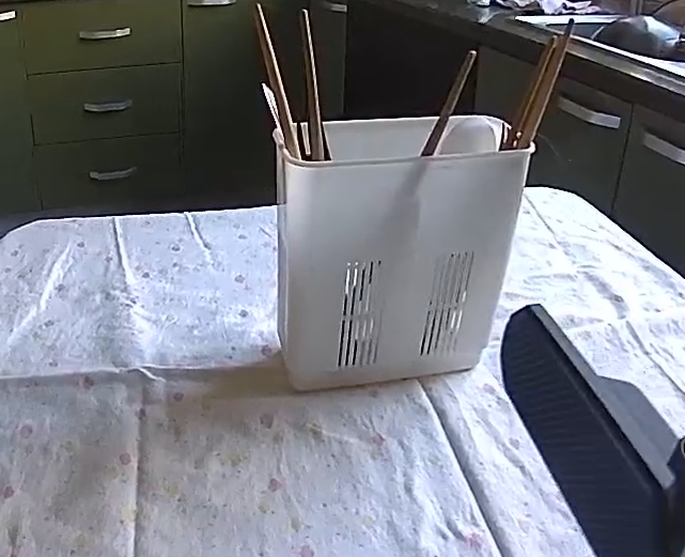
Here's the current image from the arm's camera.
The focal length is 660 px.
- what is distance between the flowered cloth at column 224, row 532 and the white slotted utensil holder at column 401, row 250
- 18.3 cm
- Which of these two is further from the camera: the white slotted utensil holder at column 401, row 250, the flowered cloth at column 224, row 532?
- the white slotted utensil holder
- Which one's further back, the spot at pixel column 44, row 9 or the spot at pixel column 165, row 531?
- the spot at pixel column 44, row 9
- How much distance separates the camera from the spot at pixel column 139, row 122?
- 192.6 cm
- Compared with the spot at pixel column 442, row 544, is the spot at pixel column 236, row 4 farther from the camera? (Y/N)
- Y
